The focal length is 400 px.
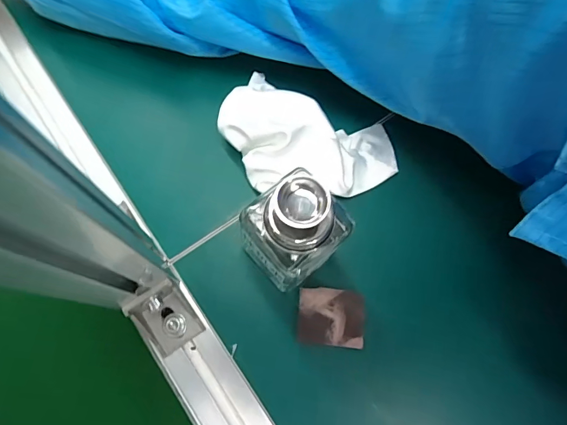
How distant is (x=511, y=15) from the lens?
19.6cm

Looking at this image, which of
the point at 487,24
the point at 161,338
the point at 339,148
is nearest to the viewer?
the point at 487,24

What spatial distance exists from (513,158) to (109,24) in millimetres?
322

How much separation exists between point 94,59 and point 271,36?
0.163 m

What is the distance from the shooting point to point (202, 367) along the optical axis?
282 mm

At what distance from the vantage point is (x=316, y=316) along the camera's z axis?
0.958ft

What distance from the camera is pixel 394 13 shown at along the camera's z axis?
0.235 meters

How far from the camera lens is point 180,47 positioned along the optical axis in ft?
1.074

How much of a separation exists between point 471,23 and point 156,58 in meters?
0.255

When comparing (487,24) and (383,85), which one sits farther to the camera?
(383,85)

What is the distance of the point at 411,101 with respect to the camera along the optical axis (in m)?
0.296

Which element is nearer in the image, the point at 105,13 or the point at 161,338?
the point at 161,338

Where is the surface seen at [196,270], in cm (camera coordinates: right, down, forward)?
(-6.6, 4.4, 30.4)

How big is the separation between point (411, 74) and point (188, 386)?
0.849 feet

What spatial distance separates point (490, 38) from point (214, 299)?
0.779 feet

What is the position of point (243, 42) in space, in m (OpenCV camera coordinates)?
(-0.031, -0.131, 0.311)

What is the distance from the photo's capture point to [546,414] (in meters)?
0.290

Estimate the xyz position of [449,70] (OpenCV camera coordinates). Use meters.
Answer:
(0.097, -0.084, 0.243)

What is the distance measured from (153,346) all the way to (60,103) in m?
0.222

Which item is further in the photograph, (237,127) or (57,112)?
(57,112)

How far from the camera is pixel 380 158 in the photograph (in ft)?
1.099

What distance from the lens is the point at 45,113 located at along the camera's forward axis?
334mm

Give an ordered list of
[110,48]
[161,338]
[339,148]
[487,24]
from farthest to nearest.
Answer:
[110,48] > [339,148] > [161,338] > [487,24]
